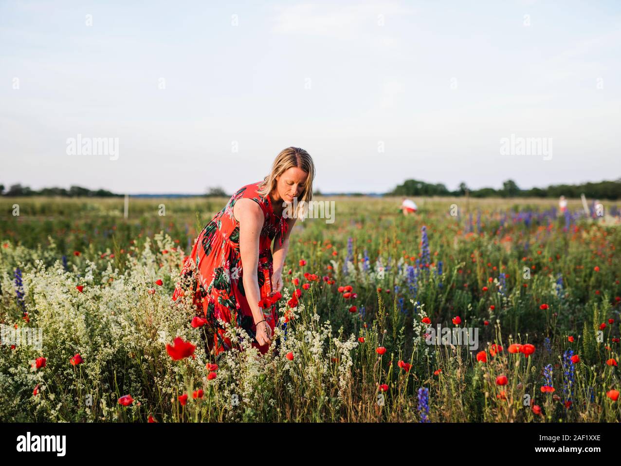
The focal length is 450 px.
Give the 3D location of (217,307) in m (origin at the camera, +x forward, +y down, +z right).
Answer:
(3.17, 0.52, -0.66)

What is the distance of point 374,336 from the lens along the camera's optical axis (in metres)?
3.15

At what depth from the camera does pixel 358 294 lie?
15.8ft

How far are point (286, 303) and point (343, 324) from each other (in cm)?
146

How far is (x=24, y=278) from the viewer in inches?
141

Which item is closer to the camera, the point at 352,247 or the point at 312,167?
the point at 312,167

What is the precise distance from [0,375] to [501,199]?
98.5ft

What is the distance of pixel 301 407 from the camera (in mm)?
2609

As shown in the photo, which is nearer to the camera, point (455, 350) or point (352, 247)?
point (455, 350)

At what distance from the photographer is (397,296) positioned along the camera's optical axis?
4539 mm

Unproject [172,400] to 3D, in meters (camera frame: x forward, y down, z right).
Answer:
(2.56, 0.96, -0.79)

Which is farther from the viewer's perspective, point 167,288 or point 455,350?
point 167,288

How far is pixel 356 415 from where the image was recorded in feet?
8.60

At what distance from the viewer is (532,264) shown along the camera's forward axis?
619cm

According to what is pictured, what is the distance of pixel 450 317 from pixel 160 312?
2.98 metres

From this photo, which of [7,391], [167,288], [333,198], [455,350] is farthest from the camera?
[333,198]

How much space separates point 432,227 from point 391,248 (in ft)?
13.4

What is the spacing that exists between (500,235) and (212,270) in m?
8.19

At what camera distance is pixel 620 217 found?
1178cm

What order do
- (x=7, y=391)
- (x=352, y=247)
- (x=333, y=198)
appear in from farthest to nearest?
(x=333, y=198), (x=352, y=247), (x=7, y=391)

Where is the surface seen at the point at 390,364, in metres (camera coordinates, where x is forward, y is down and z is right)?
(2.92, 0.86, 0.52)

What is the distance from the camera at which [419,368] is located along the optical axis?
300 centimetres

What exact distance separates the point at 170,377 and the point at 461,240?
5.98 metres
